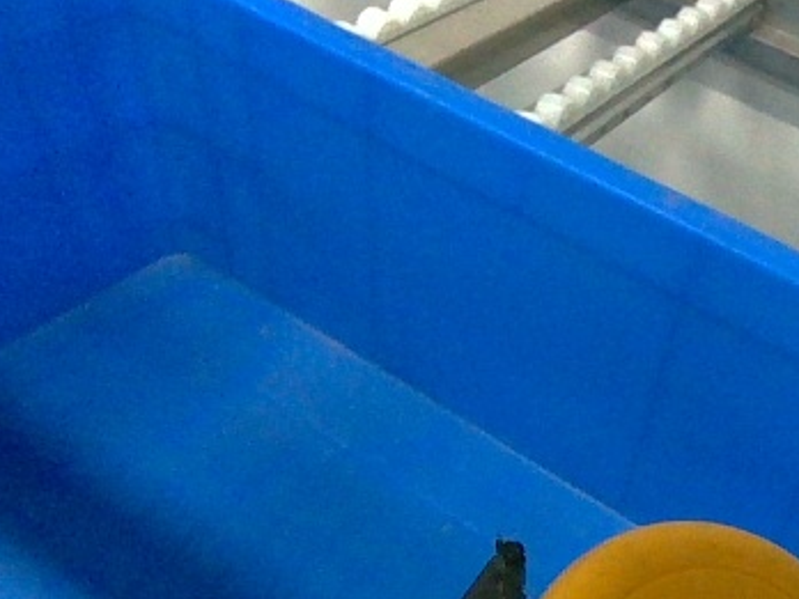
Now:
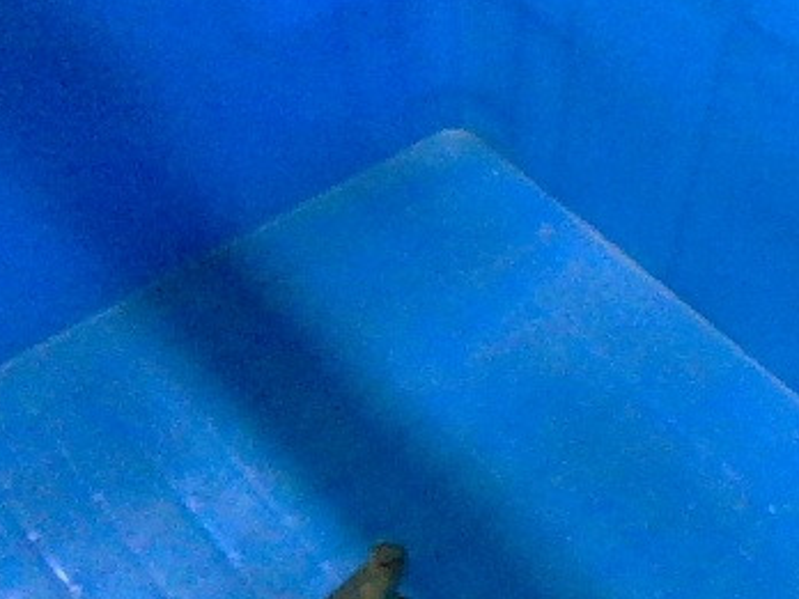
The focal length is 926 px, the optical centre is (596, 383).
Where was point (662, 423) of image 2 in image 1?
[376, 474]
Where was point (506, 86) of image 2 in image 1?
[212, 212]
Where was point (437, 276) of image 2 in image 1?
[166, 380]
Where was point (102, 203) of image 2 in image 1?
out of view
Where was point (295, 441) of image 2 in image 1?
[36, 537]
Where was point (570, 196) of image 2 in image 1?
[283, 298]
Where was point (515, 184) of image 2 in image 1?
[234, 295]
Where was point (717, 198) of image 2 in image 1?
[391, 281]
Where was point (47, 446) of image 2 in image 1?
out of view
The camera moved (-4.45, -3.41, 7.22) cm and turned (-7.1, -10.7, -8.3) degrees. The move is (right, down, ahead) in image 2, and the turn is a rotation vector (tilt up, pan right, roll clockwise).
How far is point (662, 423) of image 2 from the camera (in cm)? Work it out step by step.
Same point in image 1: (376, 474)
Lens distortion: small
With the camera's turn undone = (376, 474) rotated by (7.1, 10.7, 8.3) degrees = (551, 339)
Disparity in x = 551 - 662 = -111 px
Pixels from centre = 551 - 596 = -45 px
Depth = (focal length · move right - pixels from centre · move ahead) / disparity = (926 · (-4.45) - (-45) · 7.22) / (-111) = (-4120.7 - (-324.9)) / (-111) = -3795.8 / (-111) = 34.2 cm
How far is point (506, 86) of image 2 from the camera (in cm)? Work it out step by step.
Same point in image 1: (212, 212)
Lens distortion: small
With the camera's turn undone = (212, 212) rotated by (7.1, 10.7, 8.3) degrees = (428, 62)
Disparity in x = 428 - 506 = -78 px
Pixels from centre = 428 - 596 = -168 px
Depth = (focal length · move right - pixels from centre · move ahead) / disparity = (926 · (-4.45) - (-168) · 7.22) / (-78) = (-4120.7 - (-1212.96)) / (-78) = -2907.74 / (-78) = 37.3 cm
